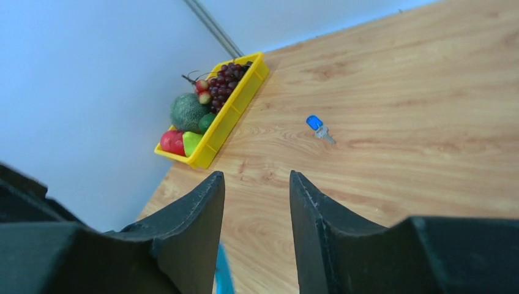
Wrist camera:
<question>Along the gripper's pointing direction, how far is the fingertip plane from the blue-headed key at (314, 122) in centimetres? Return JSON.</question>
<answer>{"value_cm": 28.2}</answer>
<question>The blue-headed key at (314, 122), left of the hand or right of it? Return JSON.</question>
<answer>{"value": "right"}</answer>
